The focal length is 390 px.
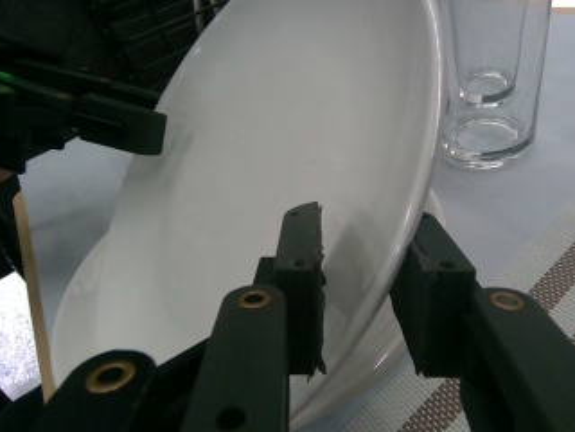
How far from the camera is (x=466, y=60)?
0.189m

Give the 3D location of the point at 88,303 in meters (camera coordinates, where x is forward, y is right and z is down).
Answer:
(0.209, -0.101, 0.045)

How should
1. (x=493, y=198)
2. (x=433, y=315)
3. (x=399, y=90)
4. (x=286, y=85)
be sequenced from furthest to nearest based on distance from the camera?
1. (x=493, y=198)
2. (x=286, y=85)
3. (x=399, y=90)
4. (x=433, y=315)

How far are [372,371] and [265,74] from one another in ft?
0.432

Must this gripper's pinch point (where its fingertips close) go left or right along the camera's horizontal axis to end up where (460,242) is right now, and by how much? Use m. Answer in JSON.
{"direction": "right", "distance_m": 0.070}

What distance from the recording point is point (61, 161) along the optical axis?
1.489 feet

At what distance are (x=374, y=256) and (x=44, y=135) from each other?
0.189m

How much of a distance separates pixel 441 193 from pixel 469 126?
4.1cm

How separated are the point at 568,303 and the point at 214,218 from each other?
155 mm

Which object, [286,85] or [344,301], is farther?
[286,85]

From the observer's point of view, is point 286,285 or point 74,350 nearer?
point 286,285

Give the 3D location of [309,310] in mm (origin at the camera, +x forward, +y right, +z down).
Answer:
(73, 4, 18)

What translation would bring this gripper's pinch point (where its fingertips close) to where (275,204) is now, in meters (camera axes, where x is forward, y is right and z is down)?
(0.034, -0.023, -0.011)

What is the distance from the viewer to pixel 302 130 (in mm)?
145

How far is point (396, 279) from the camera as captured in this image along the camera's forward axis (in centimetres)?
8.5

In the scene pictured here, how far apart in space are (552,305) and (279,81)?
0.484 ft

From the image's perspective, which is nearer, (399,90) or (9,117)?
(399,90)

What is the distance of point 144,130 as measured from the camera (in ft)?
0.690

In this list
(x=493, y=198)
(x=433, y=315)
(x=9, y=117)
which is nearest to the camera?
(x=433, y=315)

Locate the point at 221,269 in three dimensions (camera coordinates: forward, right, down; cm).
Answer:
(16.4, -2.6, 2.2)

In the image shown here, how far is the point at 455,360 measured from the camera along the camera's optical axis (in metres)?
0.072

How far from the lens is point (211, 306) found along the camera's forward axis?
154mm

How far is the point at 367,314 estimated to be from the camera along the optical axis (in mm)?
80

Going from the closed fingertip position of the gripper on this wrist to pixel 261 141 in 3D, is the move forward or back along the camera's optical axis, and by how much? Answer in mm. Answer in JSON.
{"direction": "forward", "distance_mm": 59}

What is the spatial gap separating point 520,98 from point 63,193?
0.387 m

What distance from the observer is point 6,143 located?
0.672ft

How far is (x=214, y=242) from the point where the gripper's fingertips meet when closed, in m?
0.081
